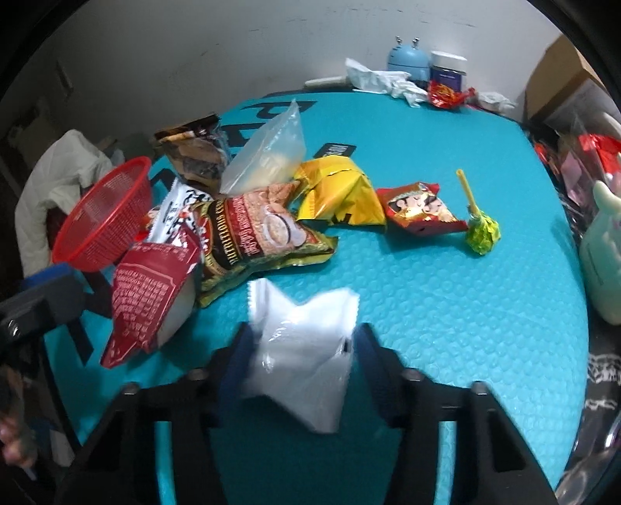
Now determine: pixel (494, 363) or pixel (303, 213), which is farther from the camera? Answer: pixel (303, 213)
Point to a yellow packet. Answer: (342, 194)
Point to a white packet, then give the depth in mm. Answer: (307, 350), 117 mm
